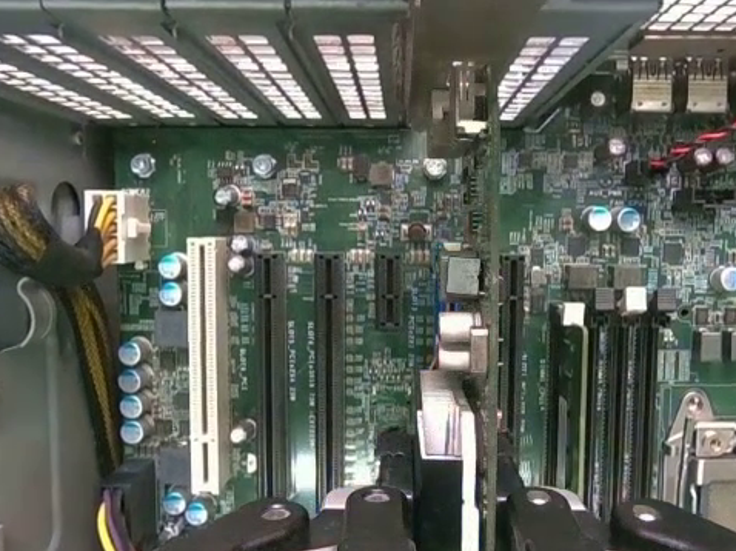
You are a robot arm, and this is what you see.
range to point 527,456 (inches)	8
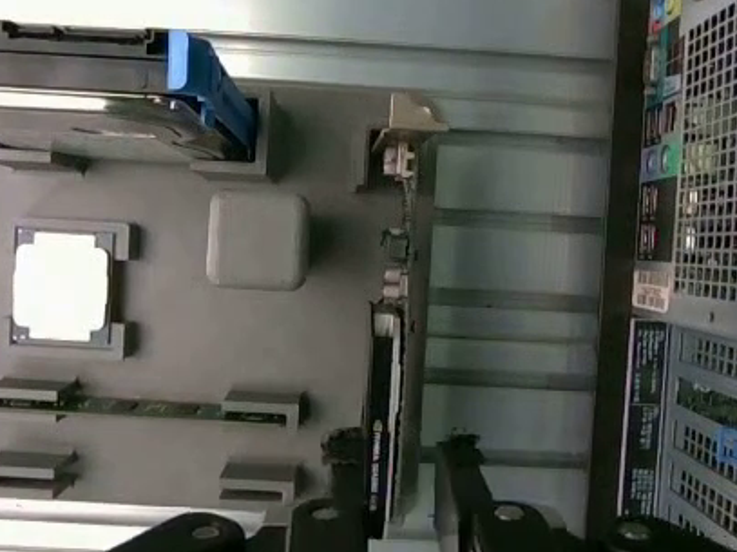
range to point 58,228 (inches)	13
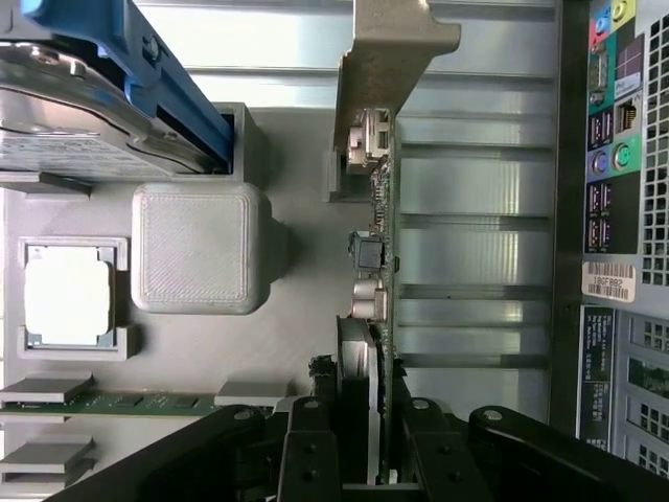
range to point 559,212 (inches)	9
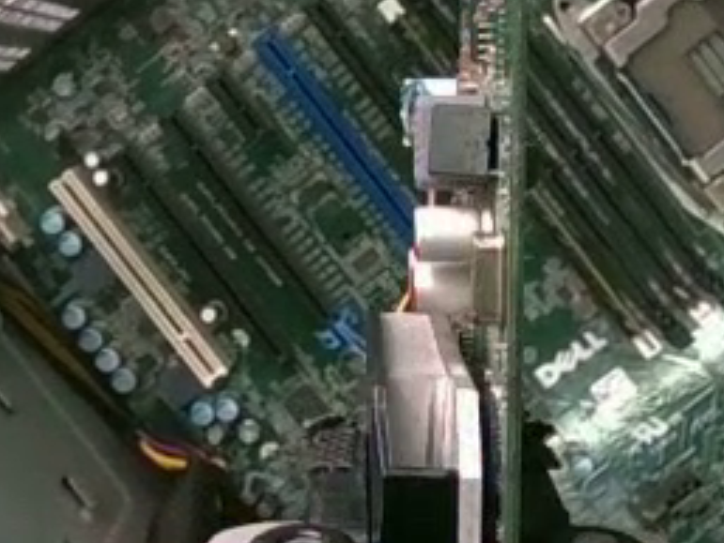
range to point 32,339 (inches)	15
